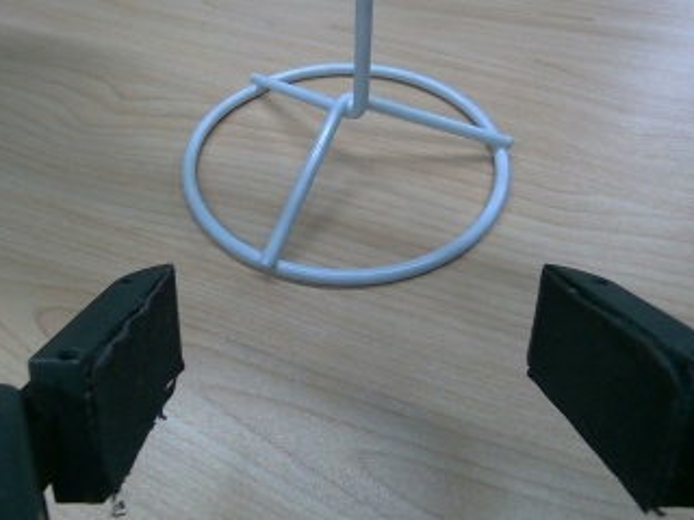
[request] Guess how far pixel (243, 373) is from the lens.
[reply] Roughly 0.142 m.
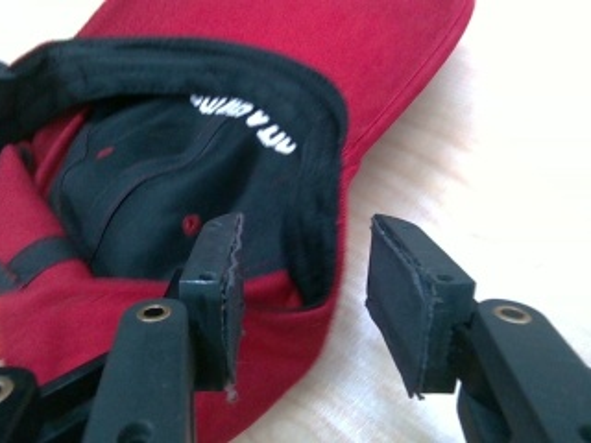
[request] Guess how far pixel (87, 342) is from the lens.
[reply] Roughly 0.105 m.
